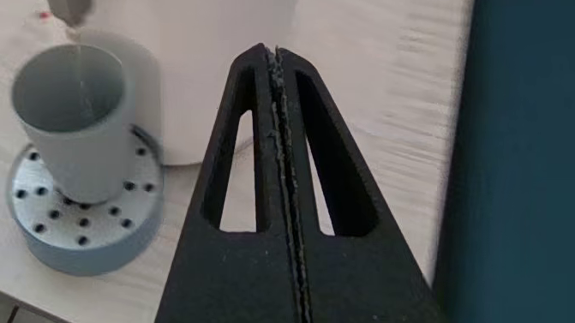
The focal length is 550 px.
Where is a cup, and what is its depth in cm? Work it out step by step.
Pixel: (70, 85)
Edge pixels: (49, 49), (120, 191)
Size in pixels = √((120 − 49)² + (191 − 49)²) = 159 px
True size ≈ 11.9 cm
Depth = focal length × true size / size in pixels = 550 × 11.9 / 159 = 41.2 cm
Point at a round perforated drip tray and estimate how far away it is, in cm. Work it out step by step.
Pixel: (86, 236)
Edge pixels: (13, 216), (162, 198)
Size in pixels = √((162 − 13)² + (216 − 198)²) = 150 px
True size ≈ 11.1 cm
Depth = focal length × true size / size in pixels = 550 × 11.1 / 150 = 40.7 cm
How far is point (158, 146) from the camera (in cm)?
45.4
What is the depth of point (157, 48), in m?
0.375
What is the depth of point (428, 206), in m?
0.486
